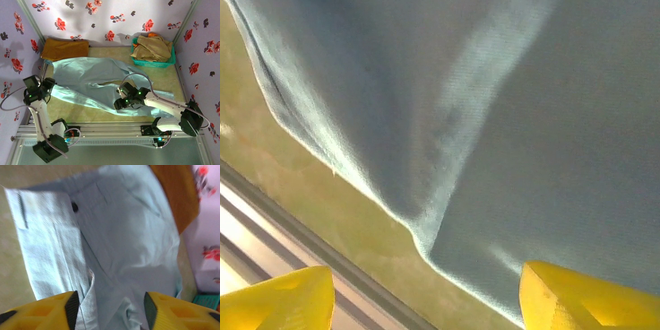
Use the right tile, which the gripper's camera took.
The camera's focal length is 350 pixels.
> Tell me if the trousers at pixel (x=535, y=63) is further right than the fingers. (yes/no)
Yes.
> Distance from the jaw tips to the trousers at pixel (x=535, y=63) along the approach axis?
Approx. 81 millimeters.
